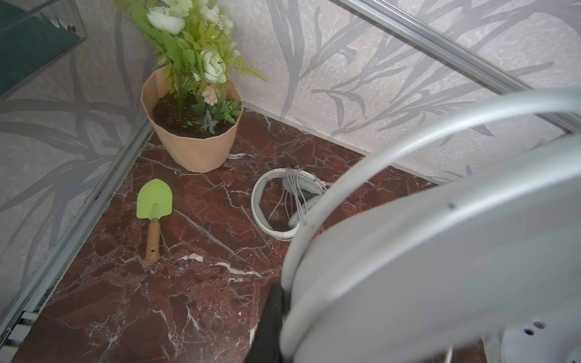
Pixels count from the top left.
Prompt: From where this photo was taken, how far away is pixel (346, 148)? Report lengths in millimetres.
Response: about 786 millimetres

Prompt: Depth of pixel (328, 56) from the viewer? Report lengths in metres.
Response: about 0.561 metres

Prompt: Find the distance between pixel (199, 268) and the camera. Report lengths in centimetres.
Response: about 47.4 centimetres

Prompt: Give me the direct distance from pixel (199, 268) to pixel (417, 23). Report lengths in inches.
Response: about 27.9 inches

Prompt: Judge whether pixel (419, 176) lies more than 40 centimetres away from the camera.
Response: yes

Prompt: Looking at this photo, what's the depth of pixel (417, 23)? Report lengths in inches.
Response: about 17.5 inches

